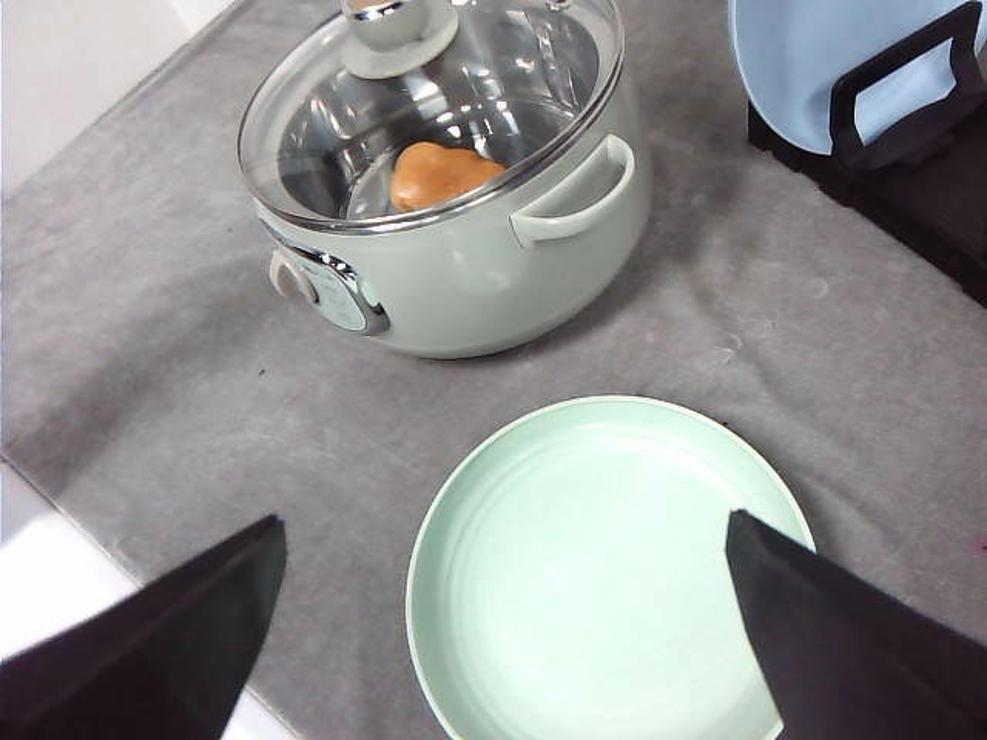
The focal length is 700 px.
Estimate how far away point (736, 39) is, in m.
0.40
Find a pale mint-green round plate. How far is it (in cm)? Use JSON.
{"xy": [574, 615], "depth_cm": 35.1}
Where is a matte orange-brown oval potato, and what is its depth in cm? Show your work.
Pixel: (434, 173)
Edge pixels: (391, 185), (479, 156)
Size in pixels = √((479 − 391)² + (185 − 156)²) = 93 px
Physical size ≈ 5.9 cm
Depth = focal length × physical size / size in pixels = 700 × 5.9 / 93 = 44.4 cm
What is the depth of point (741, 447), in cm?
35.7
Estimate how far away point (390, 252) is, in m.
0.37
